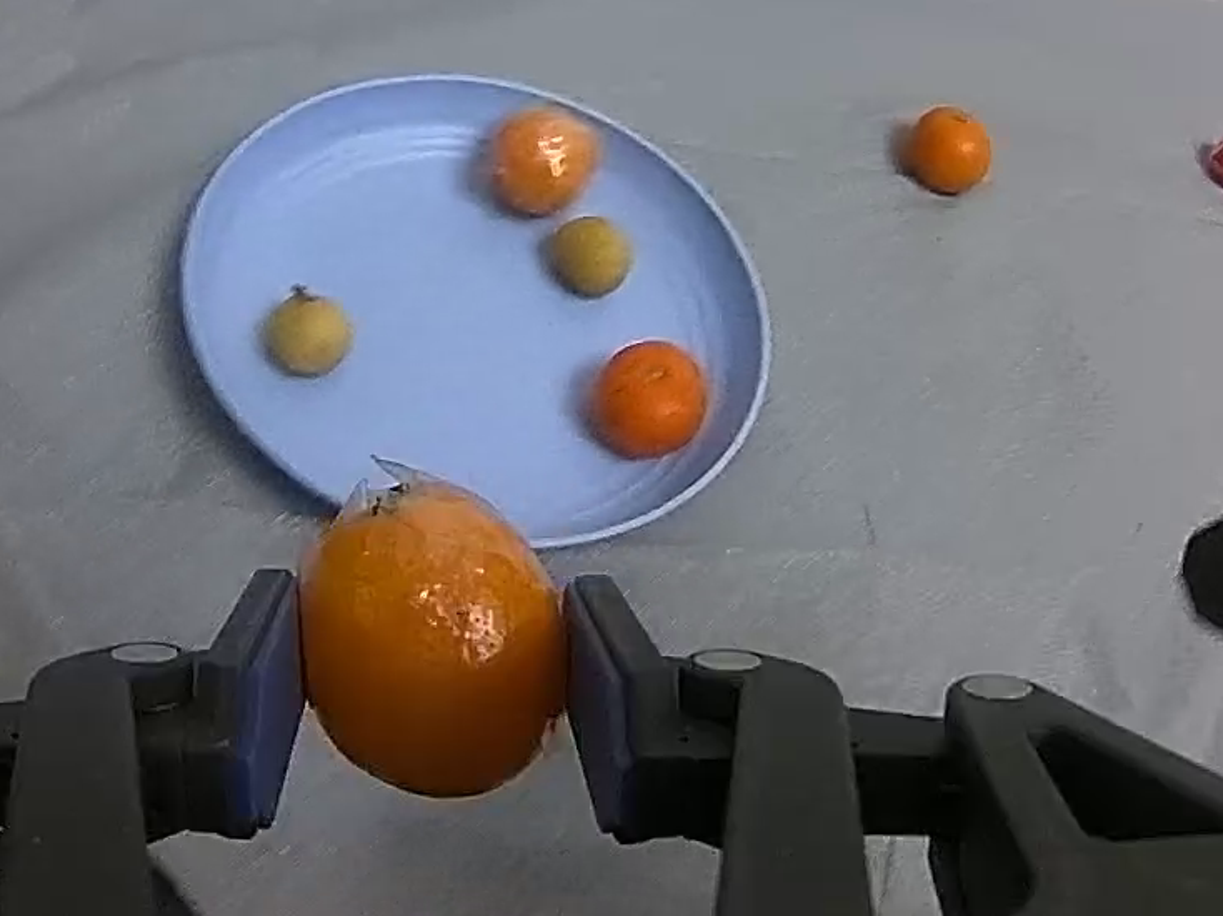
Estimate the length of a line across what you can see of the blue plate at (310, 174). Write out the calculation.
Actual span ≈ 20.0 cm
Edges: (183, 247), (766, 363)
Apparent span = √((766 - 183)² + (363 - 247)²) = 594 px
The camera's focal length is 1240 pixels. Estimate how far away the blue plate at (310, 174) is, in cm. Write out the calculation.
Distance from the camera = focal length · actual span / apparent span = 1240 · 20.0 / 594 = 41.8 cm
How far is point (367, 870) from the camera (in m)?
0.316
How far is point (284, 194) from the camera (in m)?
0.441
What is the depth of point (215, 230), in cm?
41.4
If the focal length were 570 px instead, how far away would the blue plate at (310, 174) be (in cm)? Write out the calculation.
Distance from the camera = focal length · actual span / apparent span = 570 · 20.0 / 594 = 19.2 cm
